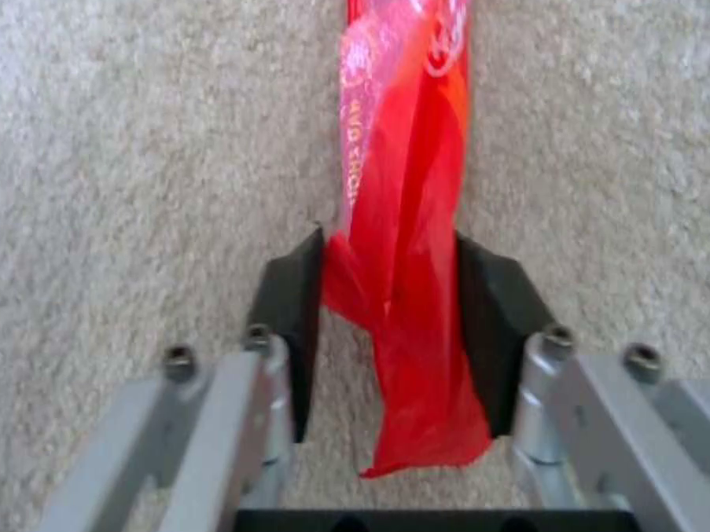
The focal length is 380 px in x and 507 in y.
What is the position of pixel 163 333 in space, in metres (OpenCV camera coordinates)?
(-0.075, 0.020, 0.146)

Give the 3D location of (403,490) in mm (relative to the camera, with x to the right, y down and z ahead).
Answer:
(16, 55, 122)

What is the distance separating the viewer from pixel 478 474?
12.0 cm

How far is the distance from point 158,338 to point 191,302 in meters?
0.02

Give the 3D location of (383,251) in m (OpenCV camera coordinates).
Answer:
(0.008, -0.003, 0.113)

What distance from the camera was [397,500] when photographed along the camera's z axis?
0.12m

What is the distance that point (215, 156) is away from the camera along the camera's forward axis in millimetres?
159

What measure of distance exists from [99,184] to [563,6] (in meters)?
0.21

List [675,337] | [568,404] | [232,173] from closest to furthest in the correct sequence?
[568,404], [675,337], [232,173]

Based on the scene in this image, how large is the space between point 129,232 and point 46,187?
2.09 inches

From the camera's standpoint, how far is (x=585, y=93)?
13.9cm

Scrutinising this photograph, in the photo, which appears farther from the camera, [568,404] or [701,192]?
[701,192]

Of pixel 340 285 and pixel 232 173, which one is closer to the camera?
pixel 340 285

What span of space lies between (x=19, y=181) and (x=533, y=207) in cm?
23.0

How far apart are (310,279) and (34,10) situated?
0.22 meters

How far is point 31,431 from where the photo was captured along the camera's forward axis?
0.484 feet

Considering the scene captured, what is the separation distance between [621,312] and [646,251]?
0.060 feet

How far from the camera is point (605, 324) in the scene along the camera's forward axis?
123 mm

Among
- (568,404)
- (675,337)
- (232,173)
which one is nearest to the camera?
(568,404)

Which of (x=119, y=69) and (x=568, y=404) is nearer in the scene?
(x=568, y=404)

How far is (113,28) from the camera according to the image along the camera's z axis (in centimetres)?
18.9

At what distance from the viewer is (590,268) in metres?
0.13

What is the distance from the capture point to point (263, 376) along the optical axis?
7.5 cm
